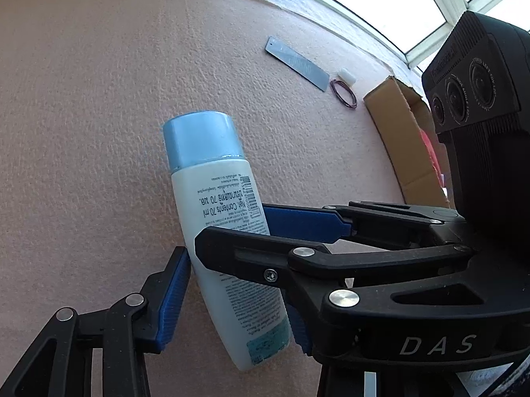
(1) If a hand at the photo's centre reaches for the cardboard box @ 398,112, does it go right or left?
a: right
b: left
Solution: a: right
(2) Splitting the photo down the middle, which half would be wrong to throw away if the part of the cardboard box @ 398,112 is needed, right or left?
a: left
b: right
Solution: b: right
